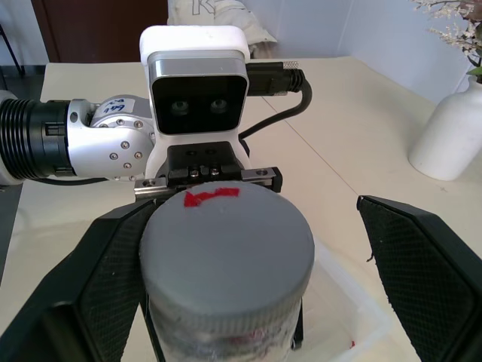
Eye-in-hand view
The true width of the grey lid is 4 centimeters.
